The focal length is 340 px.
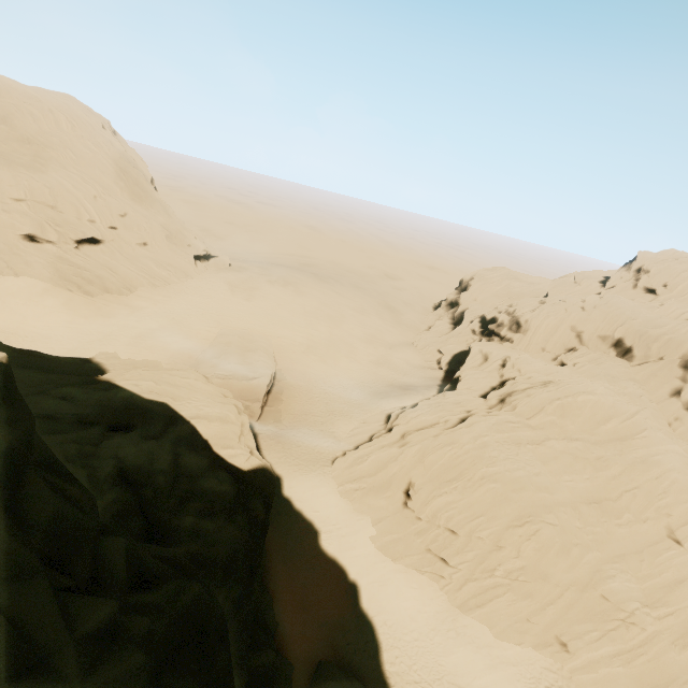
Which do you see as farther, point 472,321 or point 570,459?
point 472,321

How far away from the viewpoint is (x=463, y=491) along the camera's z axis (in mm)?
25797

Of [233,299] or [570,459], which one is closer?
[570,459]

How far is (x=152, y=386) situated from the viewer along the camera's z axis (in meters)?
20.3

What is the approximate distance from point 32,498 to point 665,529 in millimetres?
39424

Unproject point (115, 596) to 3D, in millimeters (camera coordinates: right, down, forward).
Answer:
(-3287, 3627, 4949)

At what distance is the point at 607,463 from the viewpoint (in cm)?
2828

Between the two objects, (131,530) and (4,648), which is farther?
(131,530)

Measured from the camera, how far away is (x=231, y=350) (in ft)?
120

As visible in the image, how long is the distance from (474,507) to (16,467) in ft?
87.5

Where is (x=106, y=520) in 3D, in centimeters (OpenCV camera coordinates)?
(-987, 737, 1433)

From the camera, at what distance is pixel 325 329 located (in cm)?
5303

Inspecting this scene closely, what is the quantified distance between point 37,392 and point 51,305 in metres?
25.1

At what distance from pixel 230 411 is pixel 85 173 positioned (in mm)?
42411

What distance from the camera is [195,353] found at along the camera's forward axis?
4000cm

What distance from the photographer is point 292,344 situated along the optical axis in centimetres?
4719

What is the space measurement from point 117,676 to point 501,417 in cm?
3054

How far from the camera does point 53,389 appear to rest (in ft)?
63.6

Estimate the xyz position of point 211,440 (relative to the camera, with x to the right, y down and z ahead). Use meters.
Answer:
(-7.75, 5.62, 20.08)

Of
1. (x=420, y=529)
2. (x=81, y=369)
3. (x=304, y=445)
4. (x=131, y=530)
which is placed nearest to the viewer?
(x=131, y=530)

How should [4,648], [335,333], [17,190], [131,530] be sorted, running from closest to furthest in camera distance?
[4,648] < [131,530] < [17,190] < [335,333]

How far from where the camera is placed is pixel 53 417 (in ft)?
58.5

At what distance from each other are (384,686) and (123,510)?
1985cm
